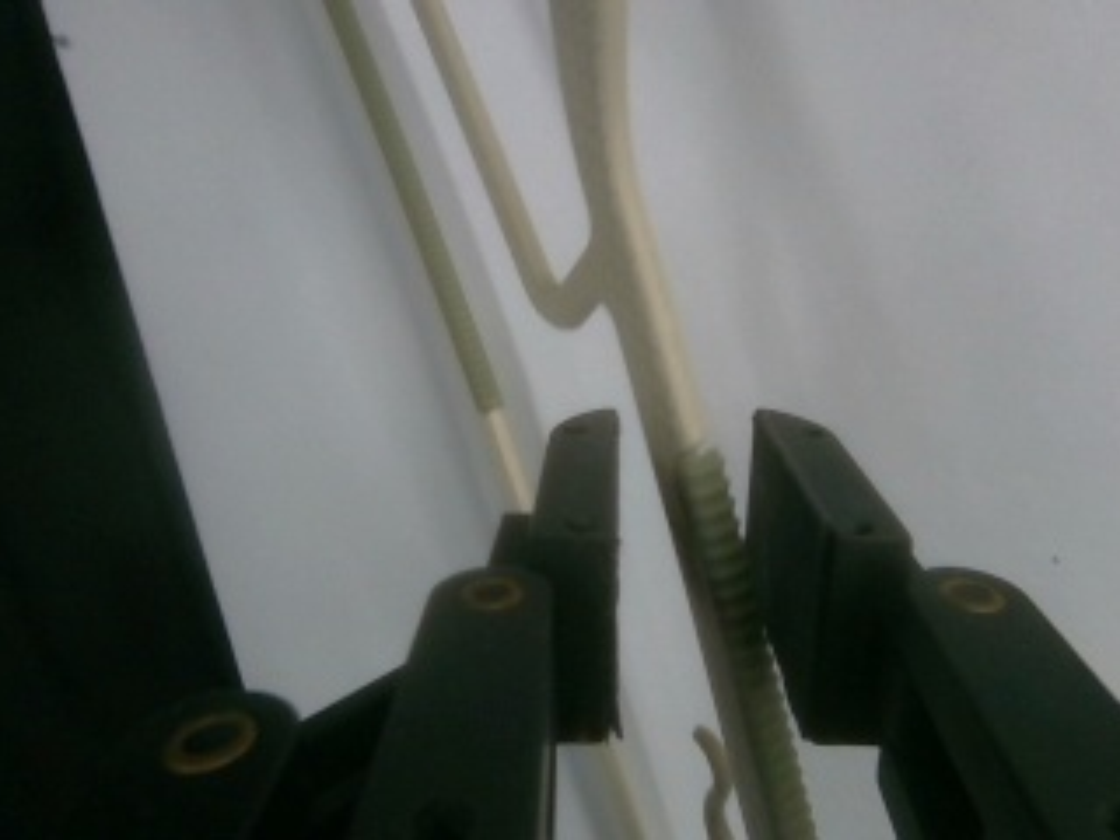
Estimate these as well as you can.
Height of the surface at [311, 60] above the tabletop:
0.0 cm
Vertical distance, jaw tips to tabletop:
6.4 cm
